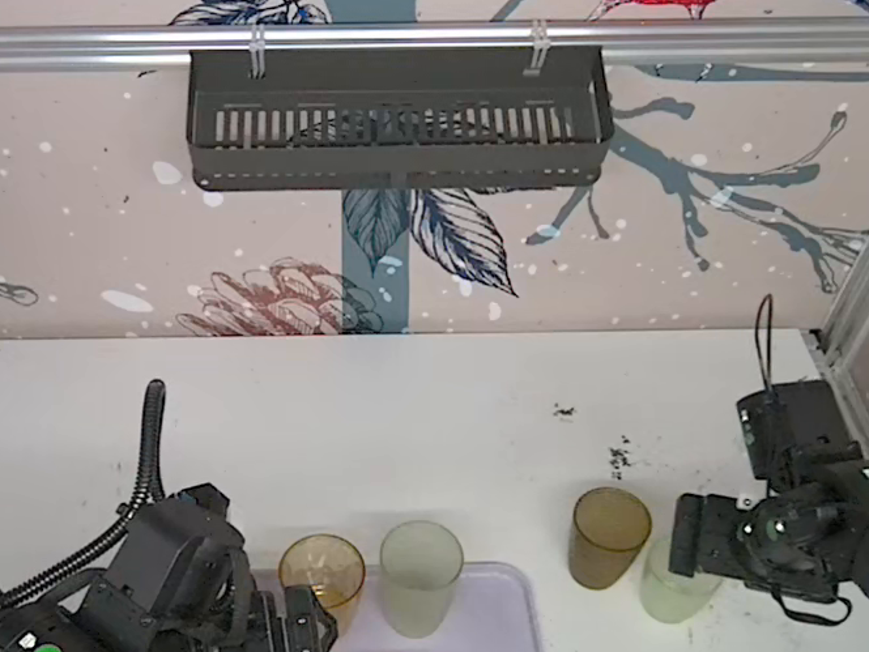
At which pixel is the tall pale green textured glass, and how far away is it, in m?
(417, 583), 0.935 m
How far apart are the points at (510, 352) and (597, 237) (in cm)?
17.7
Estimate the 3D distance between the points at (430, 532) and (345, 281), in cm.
42.0
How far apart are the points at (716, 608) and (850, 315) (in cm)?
47.9
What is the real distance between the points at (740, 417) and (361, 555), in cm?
37.3
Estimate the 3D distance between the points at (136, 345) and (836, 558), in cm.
89.3
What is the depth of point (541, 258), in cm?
119.0
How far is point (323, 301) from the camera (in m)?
1.222
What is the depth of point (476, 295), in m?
1.225
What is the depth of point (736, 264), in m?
1.190
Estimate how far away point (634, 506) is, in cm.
95.3
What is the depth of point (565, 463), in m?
1.114
